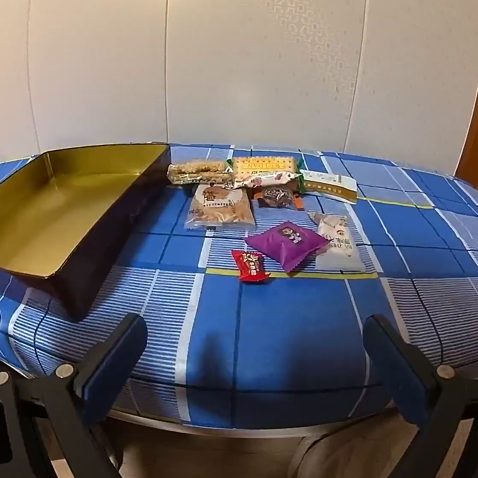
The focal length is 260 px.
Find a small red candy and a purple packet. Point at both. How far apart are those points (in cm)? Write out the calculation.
Small red candy: at (252, 266), depth ~ 22.0 cm
Purple packet: at (286, 241), depth ~ 22.7 cm
Difference across the image ~ 3.6 cm
Depth difference = 22.7 - 22.0 = 0.7 cm
Total distance = sqrt(difference across the image**2 + depth difference**2) = sqrt(3.6**2 + 0.7**2) = 3.7 cm
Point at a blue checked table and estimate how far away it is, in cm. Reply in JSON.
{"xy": [302, 323], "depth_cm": 19.2}
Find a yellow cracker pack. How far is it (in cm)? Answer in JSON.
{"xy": [265, 164], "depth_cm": 34.7}
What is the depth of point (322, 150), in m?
0.548
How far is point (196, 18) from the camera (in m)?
0.366
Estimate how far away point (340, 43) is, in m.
0.398
